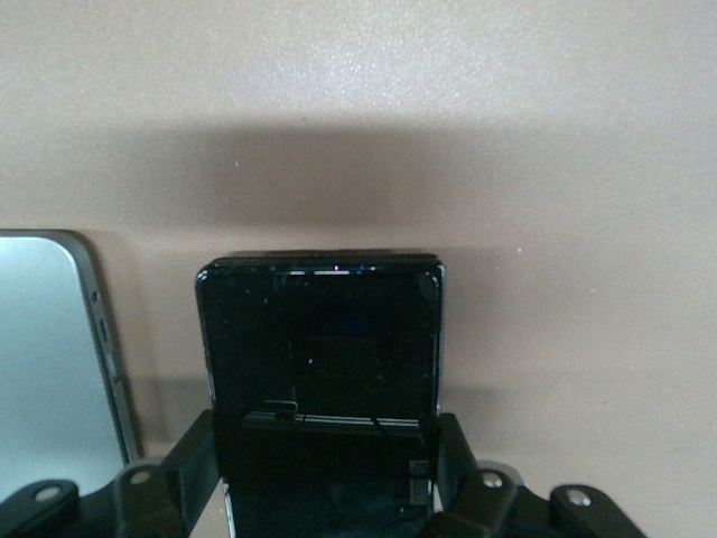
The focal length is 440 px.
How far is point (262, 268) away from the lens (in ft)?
0.399

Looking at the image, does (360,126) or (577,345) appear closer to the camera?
(360,126)

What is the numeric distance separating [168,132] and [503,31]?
0.100m

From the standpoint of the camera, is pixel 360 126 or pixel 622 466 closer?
pixel 360 126

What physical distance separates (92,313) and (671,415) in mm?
204

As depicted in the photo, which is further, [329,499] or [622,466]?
[622,466]

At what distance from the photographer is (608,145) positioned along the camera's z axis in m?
0.126

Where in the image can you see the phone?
(319,337)

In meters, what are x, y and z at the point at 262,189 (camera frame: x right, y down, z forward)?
(-0.030, -0.025, 0.132)

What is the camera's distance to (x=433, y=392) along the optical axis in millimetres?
130

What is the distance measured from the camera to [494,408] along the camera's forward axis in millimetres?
156

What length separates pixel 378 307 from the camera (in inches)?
4.81

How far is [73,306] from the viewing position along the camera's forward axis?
137mm

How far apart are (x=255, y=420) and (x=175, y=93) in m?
0.101

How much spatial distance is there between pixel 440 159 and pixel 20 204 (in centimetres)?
13.2

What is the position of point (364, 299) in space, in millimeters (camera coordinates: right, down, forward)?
(1, 8, 122)

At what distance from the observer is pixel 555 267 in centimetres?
13.8

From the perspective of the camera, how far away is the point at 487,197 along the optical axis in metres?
0.132
